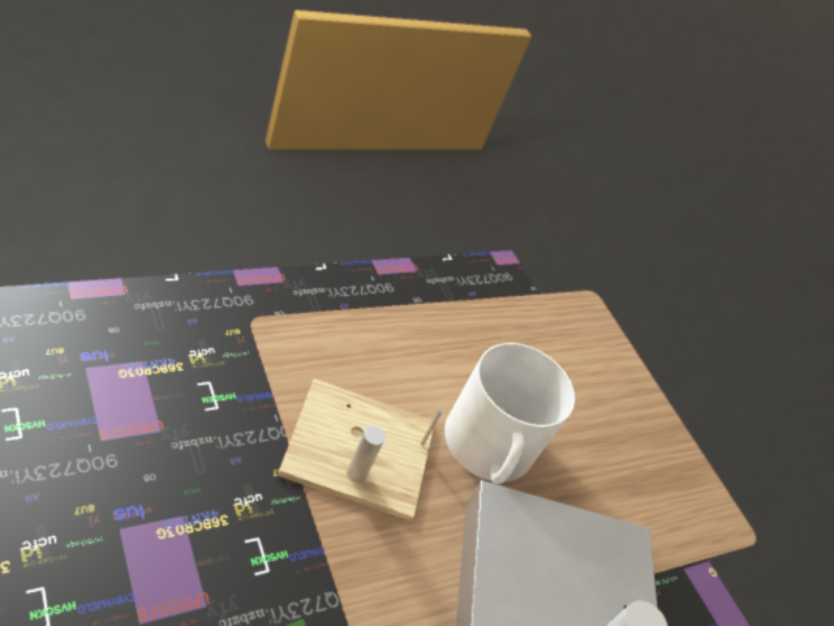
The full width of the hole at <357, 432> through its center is 1.3 centimetres.
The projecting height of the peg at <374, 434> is 6.2 centimetres.
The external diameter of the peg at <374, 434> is 2.0 centimetres.
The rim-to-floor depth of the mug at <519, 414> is 9.3 centimetres.
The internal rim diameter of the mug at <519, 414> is 9.5 centimetres.
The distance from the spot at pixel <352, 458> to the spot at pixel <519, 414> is 20.9 centimetres.
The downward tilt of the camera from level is 43 deg.
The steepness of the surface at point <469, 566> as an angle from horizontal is 89 deg.
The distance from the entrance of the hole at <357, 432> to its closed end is 0.5 centimetres.
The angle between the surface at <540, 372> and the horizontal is 90 deg.
